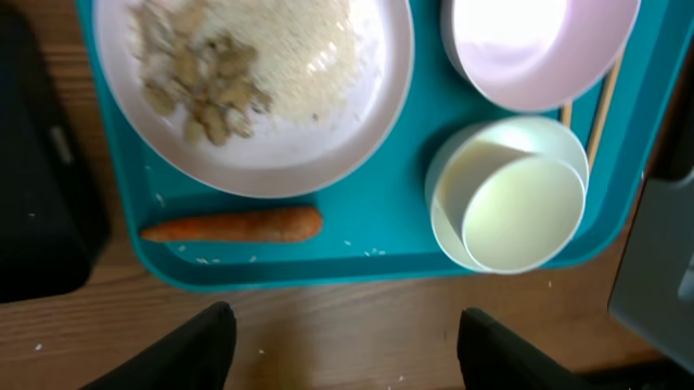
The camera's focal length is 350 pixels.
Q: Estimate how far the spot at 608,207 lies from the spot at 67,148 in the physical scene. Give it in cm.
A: 43.3cm.
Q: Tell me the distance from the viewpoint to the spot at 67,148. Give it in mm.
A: 224mm.
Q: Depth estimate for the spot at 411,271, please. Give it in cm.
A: 30.4cm.
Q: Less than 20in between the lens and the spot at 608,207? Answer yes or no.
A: Yes.
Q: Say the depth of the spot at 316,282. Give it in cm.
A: 29.0cm.
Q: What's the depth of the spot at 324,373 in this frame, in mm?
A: 353mm.
